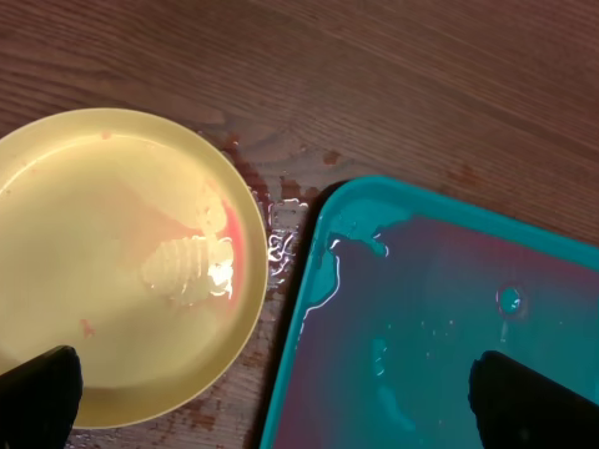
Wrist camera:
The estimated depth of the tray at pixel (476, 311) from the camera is 336 mm.
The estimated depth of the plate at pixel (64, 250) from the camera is 243 mm.
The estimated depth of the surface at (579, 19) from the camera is 395 mm.
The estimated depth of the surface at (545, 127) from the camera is 374 mm.
